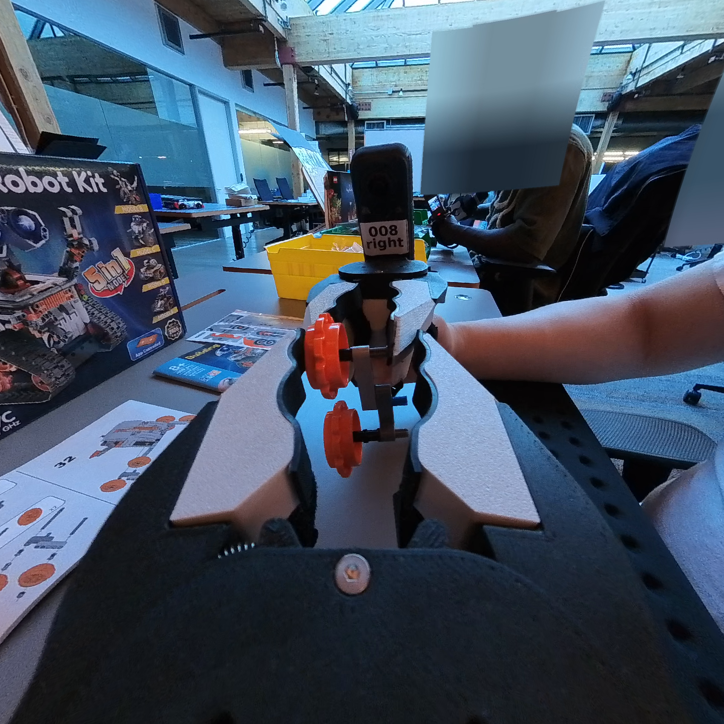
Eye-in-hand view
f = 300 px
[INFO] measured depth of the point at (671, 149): 80.8 cm.
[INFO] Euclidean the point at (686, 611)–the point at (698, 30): 681.0 cm.
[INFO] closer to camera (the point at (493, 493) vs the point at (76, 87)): The point at (493, 493).
